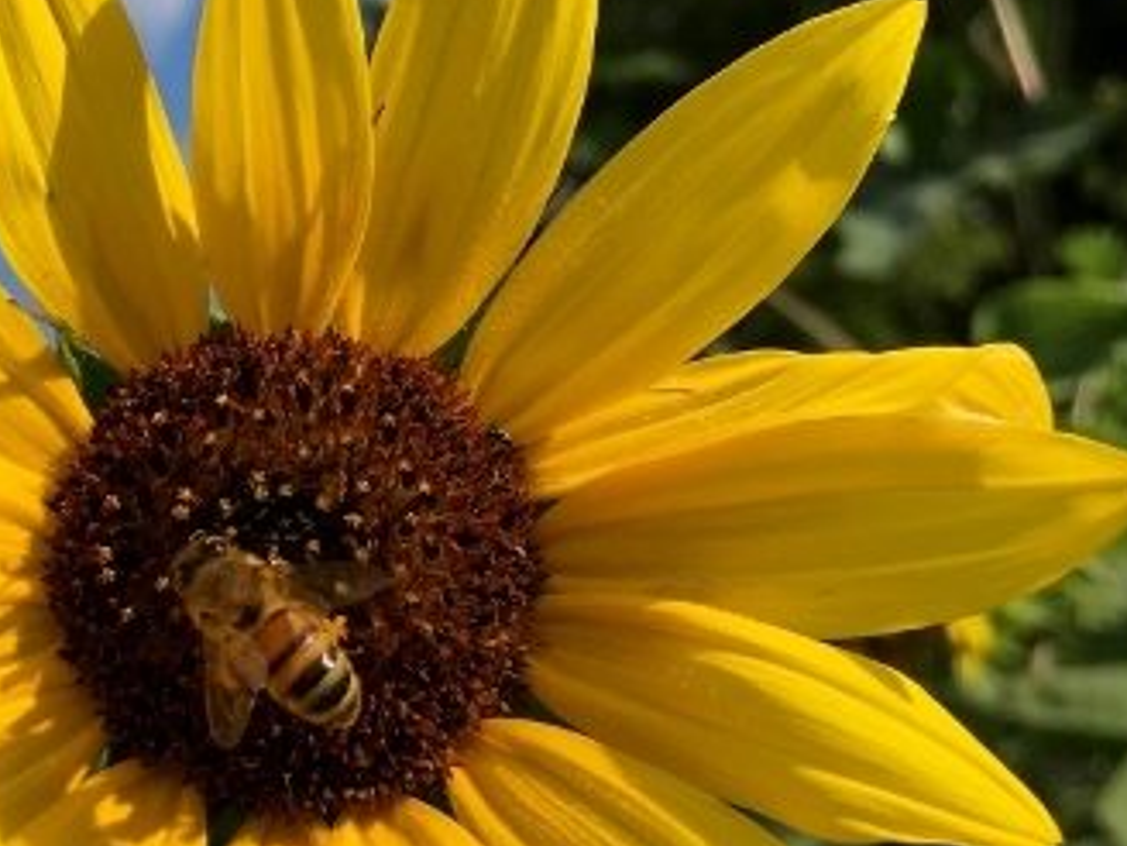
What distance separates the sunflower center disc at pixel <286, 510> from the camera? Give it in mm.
232
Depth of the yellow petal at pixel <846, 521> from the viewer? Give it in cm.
20.3
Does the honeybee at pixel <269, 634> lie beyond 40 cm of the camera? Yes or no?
No
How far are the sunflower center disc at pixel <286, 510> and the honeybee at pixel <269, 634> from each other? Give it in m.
0.020
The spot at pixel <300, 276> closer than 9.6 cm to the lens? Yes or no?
No
